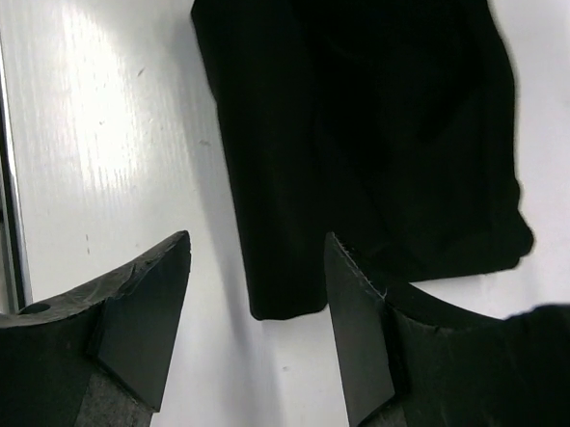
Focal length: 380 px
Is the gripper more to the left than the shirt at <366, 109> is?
Yes.
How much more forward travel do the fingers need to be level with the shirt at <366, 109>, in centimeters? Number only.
11.8
